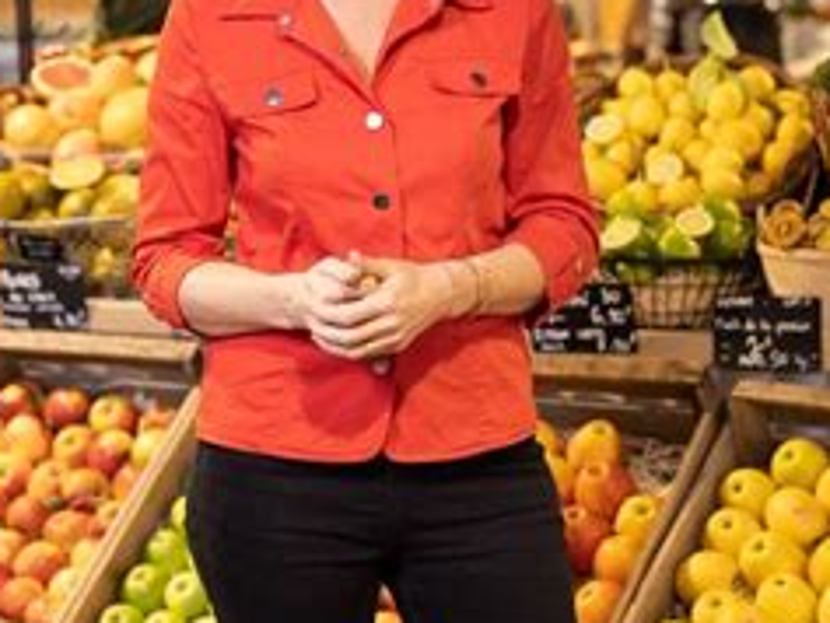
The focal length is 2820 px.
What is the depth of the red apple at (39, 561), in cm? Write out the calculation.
Opposite edges: (13, 560), (66, 560)
Real span ~ 8.1 cm
Span in the image = 66 - 13 = 53 px
Depth = focal length * real span / span in the image = 2820 * 8.1 / 53 = 431.0 cm
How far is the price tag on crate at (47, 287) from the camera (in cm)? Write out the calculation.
Opposite edges: (40, 233), (40, 329)
Real span ~ 15.1 cm
Span in the image = 329 - 233 = 96 px
Depth = focal length * real span / span in the image = 2820 * 15.1 / 96 = 443.6 cm
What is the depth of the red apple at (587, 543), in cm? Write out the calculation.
Opposite edges: (584, 506), (584, 574)
Real span ~ 9.7 cm
Span in the image = 574 - 506 = 68 px
Depth = focal length * real span / span in the image = 2820 * 9.7 / 68 = 402.3 cm
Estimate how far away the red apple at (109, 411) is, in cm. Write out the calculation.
Opposite edges: (87, 413), (137, 413)
Real span ~ 8.1 cm
Span in the image = 137 - 87 = 50 px
Depth = focal length * real span / span in the image = 2820 * 8.1 / 50 = 456.8 cm
